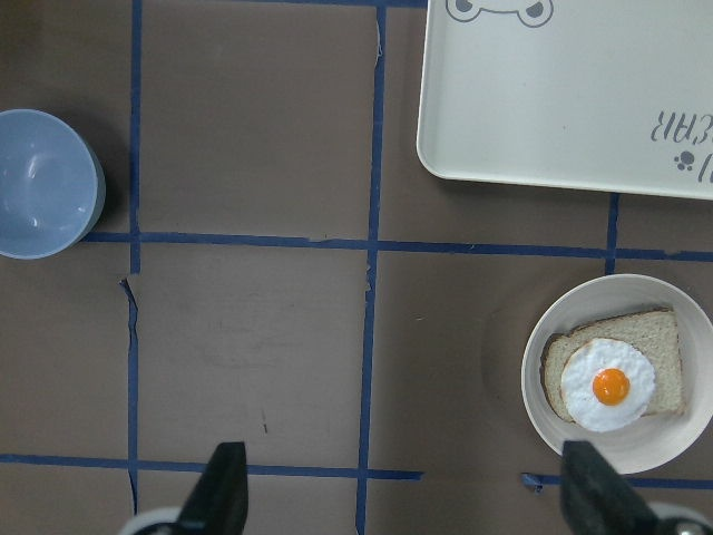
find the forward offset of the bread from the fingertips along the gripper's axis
About 13.6 in, forward only.
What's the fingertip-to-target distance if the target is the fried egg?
I estimate 16.1 in.
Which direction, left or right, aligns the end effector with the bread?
Right, judging by the image.
